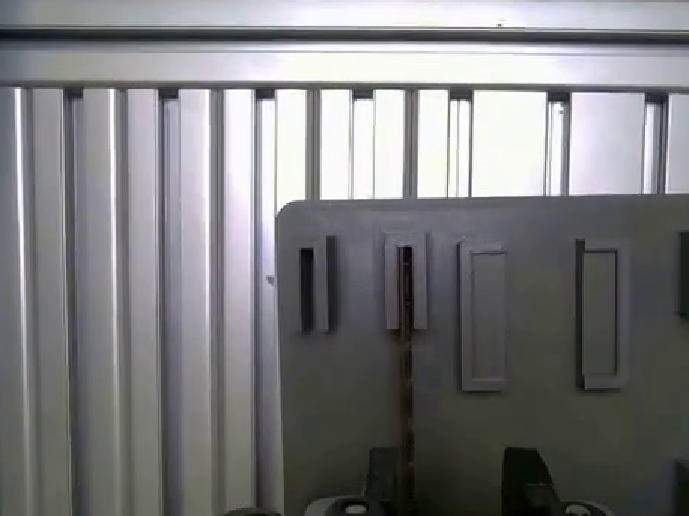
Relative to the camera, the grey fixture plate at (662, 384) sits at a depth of 22.4 cm.
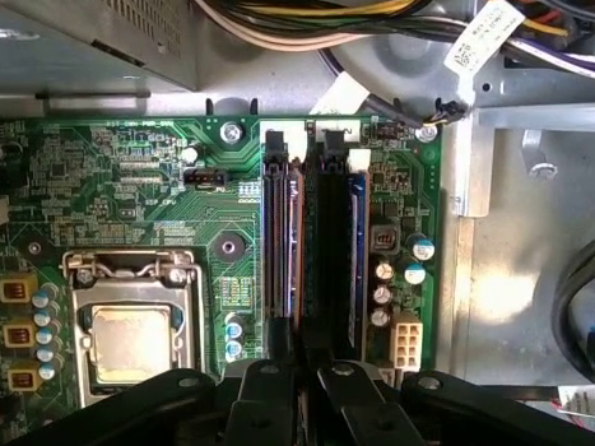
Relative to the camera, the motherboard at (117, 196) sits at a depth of 18.6 cm.
